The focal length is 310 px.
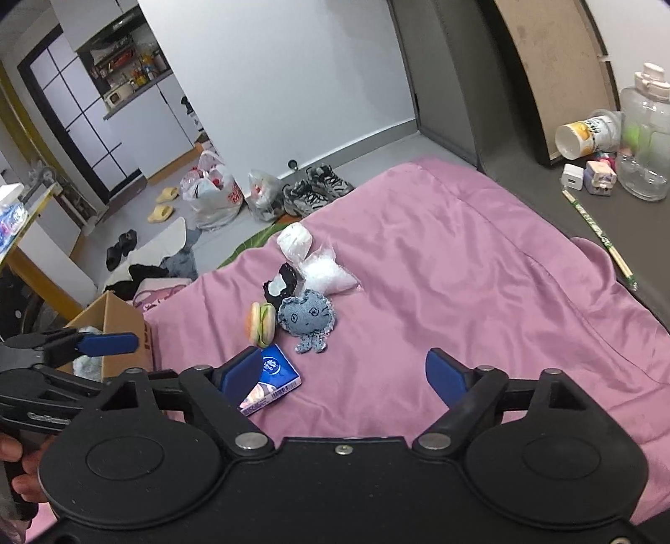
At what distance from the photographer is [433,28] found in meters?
0.855

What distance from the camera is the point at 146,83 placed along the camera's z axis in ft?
5.589

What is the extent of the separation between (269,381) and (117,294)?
4.029ft

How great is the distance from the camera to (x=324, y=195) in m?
1.160

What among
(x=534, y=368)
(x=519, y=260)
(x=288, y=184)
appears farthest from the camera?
(x=288, y=184)

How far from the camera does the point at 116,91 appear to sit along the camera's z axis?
1534mm

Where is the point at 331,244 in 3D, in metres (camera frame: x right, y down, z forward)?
(-0.016, -0.042, 0.400)

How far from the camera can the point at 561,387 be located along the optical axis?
7.4cm

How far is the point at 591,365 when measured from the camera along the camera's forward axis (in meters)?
0.203

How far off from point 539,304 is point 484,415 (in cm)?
24.4

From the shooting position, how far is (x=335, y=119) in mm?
1269

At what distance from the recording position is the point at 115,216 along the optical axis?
6.921 ft

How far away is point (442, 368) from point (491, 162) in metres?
0.458

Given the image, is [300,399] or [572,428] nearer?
[572,428]

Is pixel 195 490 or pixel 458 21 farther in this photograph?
pixel 458 21

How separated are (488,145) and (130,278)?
1636mm

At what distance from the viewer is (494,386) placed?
79 millimetres

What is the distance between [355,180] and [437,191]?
0.958 m

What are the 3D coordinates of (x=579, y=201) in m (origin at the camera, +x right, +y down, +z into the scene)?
(0.351, -0.113, 0.362)

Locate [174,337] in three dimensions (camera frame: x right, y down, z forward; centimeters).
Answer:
(-24.5, 8.8, 39.9)

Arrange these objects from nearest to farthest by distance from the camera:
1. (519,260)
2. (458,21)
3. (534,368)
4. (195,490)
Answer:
1. (195,490)
2. (534,368)
3. (519,260)
4. (458,21)

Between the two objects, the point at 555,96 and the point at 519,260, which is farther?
the point at 555,96

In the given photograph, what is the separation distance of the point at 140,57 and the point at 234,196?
1.849 metres
